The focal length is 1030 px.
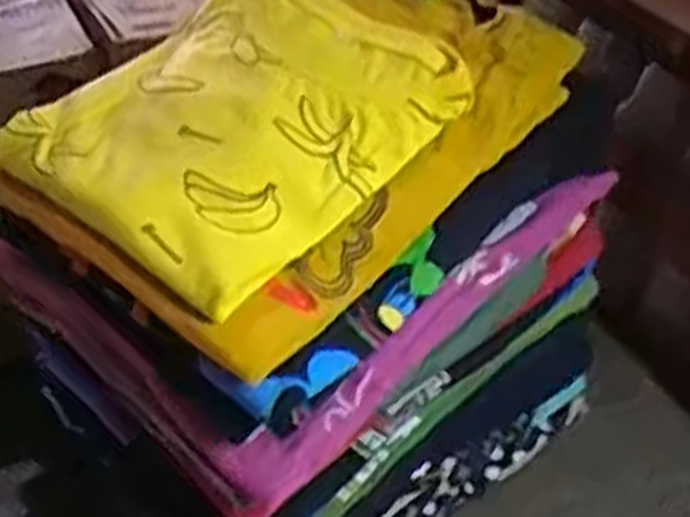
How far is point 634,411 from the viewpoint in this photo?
0.877m

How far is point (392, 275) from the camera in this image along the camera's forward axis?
0.557 meters

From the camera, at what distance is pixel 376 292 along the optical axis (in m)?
0.551

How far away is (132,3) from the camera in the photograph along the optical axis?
854mm

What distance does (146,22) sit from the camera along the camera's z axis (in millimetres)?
846

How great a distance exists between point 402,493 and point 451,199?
22.6 centimetres

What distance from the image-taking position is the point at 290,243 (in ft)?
1.728

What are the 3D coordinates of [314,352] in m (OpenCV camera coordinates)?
(-0.015, 0.047, 0.523)

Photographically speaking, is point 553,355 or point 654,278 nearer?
point 553,355

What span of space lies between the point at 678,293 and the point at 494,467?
57.0cm

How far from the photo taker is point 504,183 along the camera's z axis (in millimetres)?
591

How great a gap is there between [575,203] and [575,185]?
1.6 centimetres

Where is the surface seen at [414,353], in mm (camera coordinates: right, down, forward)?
(39, 54, 584)

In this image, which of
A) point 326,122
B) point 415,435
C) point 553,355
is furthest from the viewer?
point 553,355

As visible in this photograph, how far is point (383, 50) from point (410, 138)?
5.7 cm

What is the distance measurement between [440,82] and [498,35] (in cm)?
5.9

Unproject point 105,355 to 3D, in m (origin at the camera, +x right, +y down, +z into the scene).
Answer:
(-0.137, 0.055, 0.586)

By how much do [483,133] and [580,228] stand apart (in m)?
0.127

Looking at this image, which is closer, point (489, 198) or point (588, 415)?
point (489, 198)

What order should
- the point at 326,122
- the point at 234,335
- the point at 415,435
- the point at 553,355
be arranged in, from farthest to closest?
the point at 553,355 → the point at 415,435 → the point at 326,122 → the point at 234,335

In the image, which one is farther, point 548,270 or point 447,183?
point 548,270

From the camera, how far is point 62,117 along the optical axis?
565mm

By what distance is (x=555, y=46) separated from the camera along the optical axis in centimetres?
61.2
